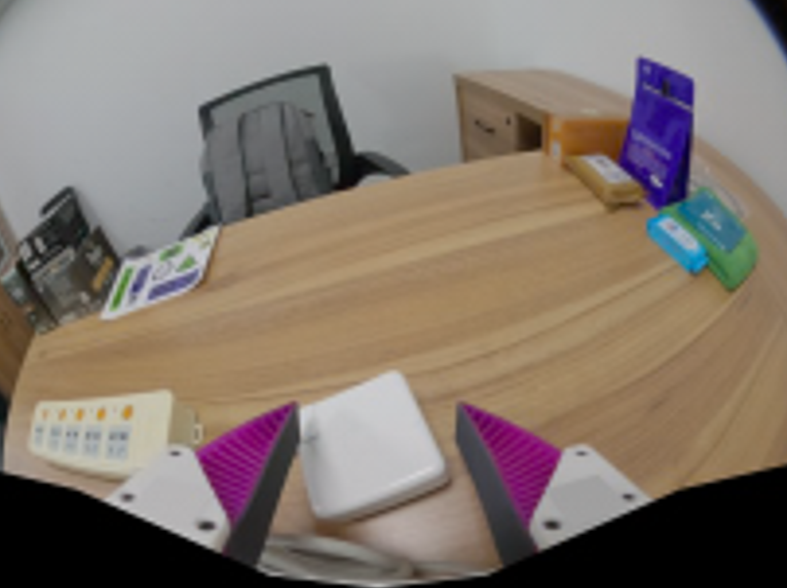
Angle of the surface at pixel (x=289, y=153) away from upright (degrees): 28°
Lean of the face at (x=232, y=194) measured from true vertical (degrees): 35°
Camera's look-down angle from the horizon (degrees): 45°
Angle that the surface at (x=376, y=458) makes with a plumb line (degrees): 85°
